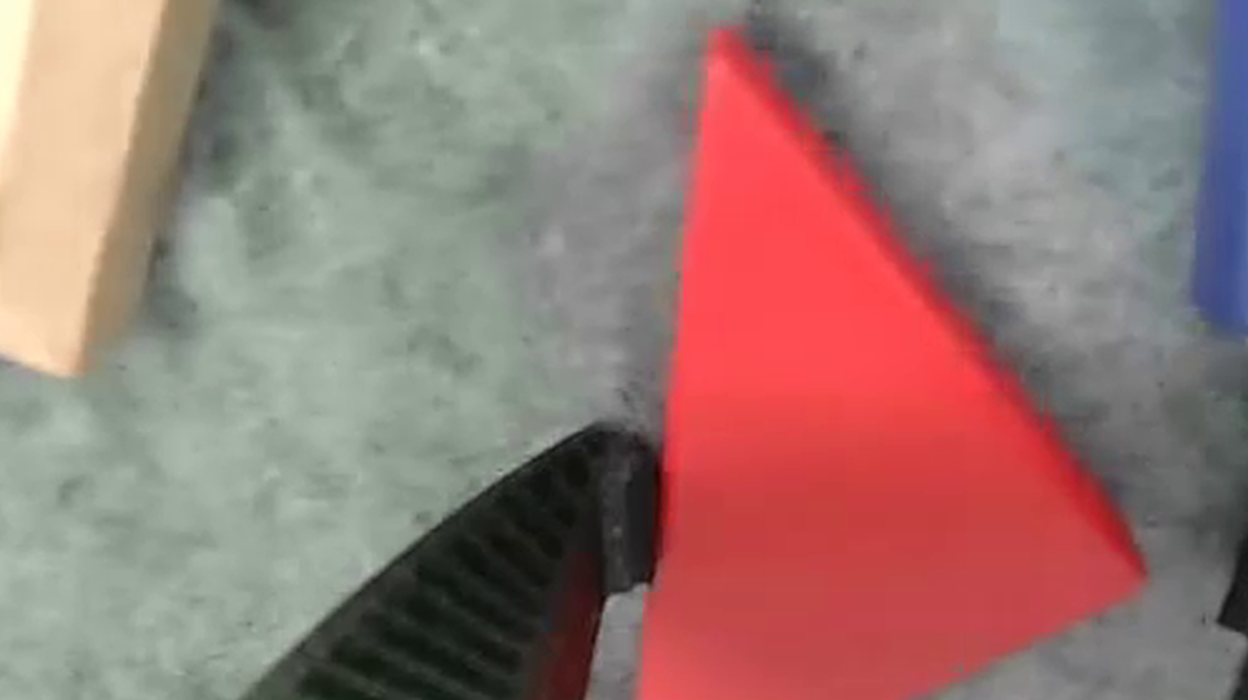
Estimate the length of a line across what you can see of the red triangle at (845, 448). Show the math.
Actual size ≈ 4.6 cm
Edges: (664, 429), (1092, 474)
Size in the image = √((1092 − 664)² + (474 − 429)²) = 430 px
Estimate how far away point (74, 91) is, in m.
0.096
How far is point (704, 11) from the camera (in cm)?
10.2
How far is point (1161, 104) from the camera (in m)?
0.104
